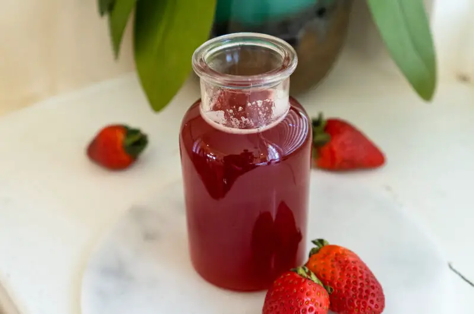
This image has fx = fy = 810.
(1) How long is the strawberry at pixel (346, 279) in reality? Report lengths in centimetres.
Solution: 4.6 cm
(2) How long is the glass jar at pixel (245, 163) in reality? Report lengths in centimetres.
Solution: 12.4 cm
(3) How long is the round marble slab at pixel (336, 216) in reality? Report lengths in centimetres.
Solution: 18.4 cm
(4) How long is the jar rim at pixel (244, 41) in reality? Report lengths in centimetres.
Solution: 4.9 cm
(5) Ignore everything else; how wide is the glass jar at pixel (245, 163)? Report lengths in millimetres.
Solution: 62 mm
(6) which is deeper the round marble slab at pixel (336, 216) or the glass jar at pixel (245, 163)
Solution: The round marble slab
